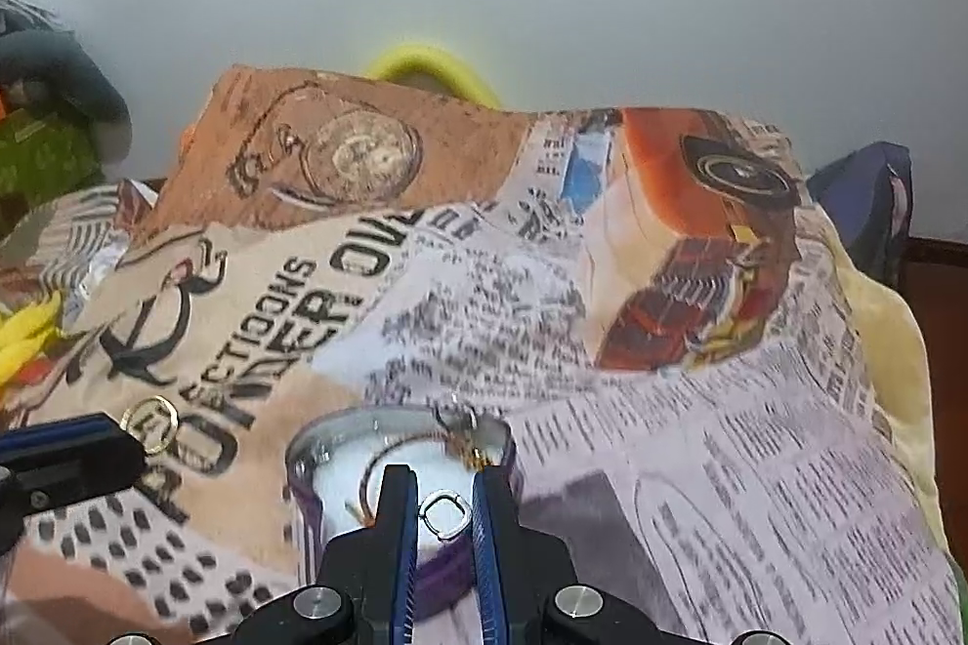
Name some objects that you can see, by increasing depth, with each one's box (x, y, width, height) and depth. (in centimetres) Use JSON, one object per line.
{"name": "yellow cloth", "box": [827, 220, 121, 331], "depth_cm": 36.6}
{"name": "dark blue bag", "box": [808, 141, 105, 147], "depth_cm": 104.1}

